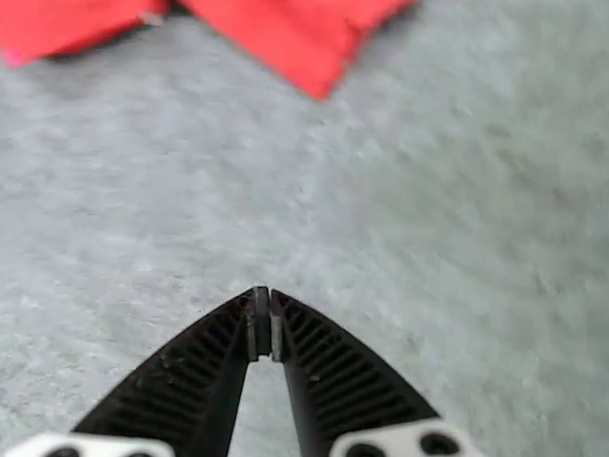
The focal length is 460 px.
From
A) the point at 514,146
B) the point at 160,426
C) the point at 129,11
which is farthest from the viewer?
the point at 514,146

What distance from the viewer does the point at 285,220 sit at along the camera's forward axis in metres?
0.230

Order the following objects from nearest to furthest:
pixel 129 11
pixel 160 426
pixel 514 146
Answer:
pixel 160 426, pixel 129 11, pixel 514 146

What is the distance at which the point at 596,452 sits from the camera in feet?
0.862

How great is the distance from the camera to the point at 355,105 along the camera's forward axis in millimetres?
217

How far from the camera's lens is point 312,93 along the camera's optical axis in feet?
0.685

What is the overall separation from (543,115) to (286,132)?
0.389 ft

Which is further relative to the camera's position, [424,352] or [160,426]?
[424,352]

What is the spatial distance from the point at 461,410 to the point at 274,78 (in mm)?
198

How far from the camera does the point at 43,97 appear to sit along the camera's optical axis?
8.50 inches

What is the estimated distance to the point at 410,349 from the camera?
24.6 centimetres

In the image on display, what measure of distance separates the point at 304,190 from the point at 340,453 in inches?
6.42

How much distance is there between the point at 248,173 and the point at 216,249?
42 millimetres

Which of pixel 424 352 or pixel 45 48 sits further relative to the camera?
pixel 424 352

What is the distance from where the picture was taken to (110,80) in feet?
0.703

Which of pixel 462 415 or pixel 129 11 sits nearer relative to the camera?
pixel 129 11

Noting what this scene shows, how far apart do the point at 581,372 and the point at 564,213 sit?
3.47 inches

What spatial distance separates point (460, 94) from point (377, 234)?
0.245 ft

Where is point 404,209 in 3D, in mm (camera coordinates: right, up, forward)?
(49, 9, 229)

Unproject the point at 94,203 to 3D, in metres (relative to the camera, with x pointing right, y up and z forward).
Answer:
(-0.105, 0.012, 0.228)

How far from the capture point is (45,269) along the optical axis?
236 millimetres

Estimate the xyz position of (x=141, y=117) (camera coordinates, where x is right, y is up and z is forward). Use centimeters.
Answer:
(-7.8, 5.3, 21.8)

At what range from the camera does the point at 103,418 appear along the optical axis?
0.269 feet
